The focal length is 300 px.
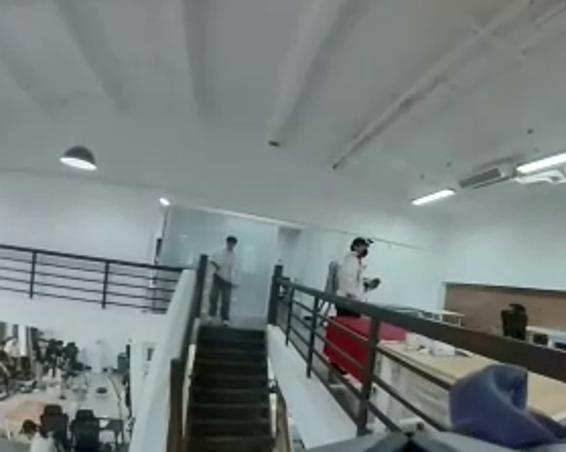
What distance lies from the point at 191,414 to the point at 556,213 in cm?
653.1

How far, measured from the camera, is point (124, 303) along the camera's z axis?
596.5 cm

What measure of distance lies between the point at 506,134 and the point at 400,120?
4.917 ft

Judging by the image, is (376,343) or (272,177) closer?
(376,343)

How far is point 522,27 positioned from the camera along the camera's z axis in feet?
6.216

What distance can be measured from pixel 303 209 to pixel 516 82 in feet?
15.068

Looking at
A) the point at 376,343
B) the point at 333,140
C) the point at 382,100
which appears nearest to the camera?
the point at 376,343

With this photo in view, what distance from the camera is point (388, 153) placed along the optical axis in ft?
17.081

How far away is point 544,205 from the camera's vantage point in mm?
3930

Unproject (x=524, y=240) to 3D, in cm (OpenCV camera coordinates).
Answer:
(412.4, 11.0, 423.7)

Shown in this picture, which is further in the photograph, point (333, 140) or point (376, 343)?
point (333, 140)

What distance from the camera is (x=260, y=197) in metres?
6.455

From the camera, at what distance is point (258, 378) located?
4.884 metres

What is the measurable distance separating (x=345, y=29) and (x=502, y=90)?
1.806 metres

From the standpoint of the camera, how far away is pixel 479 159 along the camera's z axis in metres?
4.239

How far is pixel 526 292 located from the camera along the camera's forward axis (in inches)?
155.54

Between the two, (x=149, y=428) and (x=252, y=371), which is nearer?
(x=149, y=428)

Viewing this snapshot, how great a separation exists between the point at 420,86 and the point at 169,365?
4402 millimetres

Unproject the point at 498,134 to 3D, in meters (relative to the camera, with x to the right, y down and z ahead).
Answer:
(2.775, -1.391, 3.467)

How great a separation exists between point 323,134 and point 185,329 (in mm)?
3920

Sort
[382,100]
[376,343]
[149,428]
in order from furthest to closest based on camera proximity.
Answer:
[382,100], [149,428], [376,343]

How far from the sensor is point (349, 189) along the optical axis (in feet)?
21.513

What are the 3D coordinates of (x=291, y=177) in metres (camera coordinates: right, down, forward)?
(0.144, -0.990, 6.495)
